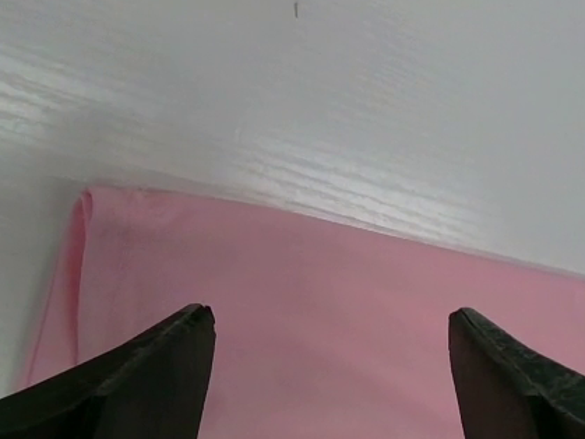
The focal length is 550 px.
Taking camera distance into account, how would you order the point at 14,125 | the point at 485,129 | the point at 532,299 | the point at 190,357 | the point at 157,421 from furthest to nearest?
1. the point at 532,299
2. the point at 485,129
3. the point at 14,125
4. the point at 190,357
5. the point at 157,421

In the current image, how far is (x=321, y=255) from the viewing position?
25.2cm

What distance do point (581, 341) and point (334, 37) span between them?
0.784 feet

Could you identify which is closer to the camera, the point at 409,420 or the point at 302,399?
the point at 302,399

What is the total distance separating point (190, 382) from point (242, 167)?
4.87 inches

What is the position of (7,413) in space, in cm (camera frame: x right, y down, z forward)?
(-4.0, 2.7, 7.9)

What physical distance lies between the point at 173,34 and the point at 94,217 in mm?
77

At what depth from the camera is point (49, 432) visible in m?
0.071

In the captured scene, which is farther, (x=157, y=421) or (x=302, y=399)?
(x=302, y=399)

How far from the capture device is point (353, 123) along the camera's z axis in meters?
0.252

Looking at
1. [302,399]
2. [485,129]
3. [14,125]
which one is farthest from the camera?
[485,129]

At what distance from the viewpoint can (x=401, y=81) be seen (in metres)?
0.258

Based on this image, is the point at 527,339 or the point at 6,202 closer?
the point at 6,202

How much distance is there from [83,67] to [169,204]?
0.058 metres

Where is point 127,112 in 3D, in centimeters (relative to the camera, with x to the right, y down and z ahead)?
(-6.2, -4.0, 21.9)

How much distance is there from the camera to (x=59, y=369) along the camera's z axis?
21.9 centimetres

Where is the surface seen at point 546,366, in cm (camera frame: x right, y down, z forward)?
(4.5, 2.6, 9.1)

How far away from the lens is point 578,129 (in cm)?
30.1

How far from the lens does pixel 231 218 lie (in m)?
0.236

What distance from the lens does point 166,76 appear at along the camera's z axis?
0.729ft

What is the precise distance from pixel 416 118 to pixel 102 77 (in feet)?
0.457

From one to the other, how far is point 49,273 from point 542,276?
253 mm

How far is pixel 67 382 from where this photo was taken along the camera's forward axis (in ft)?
0.307
